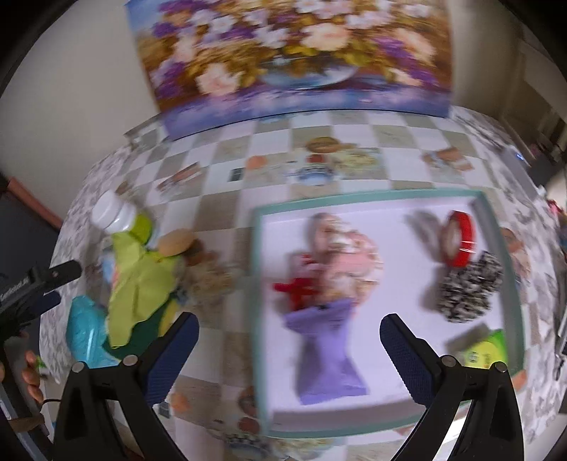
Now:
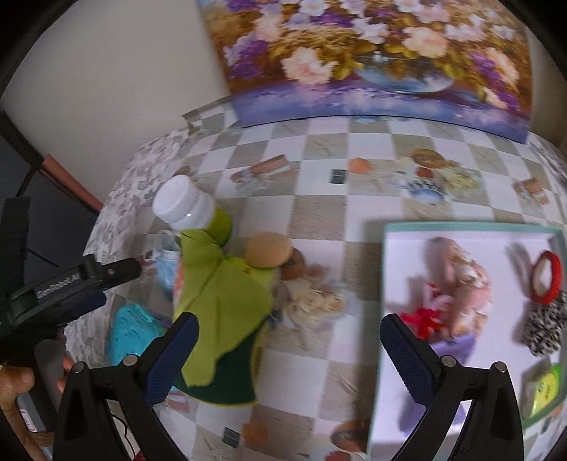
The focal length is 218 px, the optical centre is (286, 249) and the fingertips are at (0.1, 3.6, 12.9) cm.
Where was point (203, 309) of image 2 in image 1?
[126, 293]
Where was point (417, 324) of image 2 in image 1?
[290, 293]
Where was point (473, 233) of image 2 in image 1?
[358, 205]
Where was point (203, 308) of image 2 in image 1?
[126, 292]
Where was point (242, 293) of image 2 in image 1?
[153, 278]
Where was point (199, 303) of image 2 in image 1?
[124, 290]
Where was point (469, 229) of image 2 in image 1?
[351, 202]
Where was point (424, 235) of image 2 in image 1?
[303, 214]
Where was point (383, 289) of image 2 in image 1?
[258, 265]
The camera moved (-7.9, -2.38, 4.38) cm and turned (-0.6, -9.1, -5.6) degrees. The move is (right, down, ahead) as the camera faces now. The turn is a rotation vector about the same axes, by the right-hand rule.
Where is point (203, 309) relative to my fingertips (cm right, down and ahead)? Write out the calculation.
Match in image 1: (126, 293)
Lens distortion: large, but it mostly cancels out here
With the camera's turn undone = (126, 293) rotated by (0.6, 9.1, 5.6) degrees = (171, 274)
Shift in y = 274 - 309 = -35 px
Pixels from centre = 274 - 249 = 25 px
Depth = (focal length * move down - pixels from centre * move ahead) / shift = (218 * (-2.38) - 25 * 4.38) / (-35) = (-518.84 - 109.5) / (-35) = -628.34 / (-35) = 18.0 cm
Right of the camera ~ -7.4 cm
Down from the camera ~ 5.3 cm
From the fingertips = (right, down, depth) - fingertips = (-7.4, 5.3, 18.0) - (0.1, 3.6, 12.9) = (-7.5, 1.7, 5.1) cm
Between the fingers? no
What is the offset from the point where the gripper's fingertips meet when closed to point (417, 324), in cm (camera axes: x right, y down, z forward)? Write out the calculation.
Match in image 1: (290, 293)
Lens distortion: too large to triangulate
Estimated depth ~ 15.5 cm
Right of the camera ~ 11.2 cm
Down from the camera ~ 6.4 cm
From the fingertips = (right, down, depth) - fingertips = (11.2, 6.4, 15.5) - (0.1, 3.6, 12.9) = (11.1, 2.8, 2.6) cm
Between the fingers? no
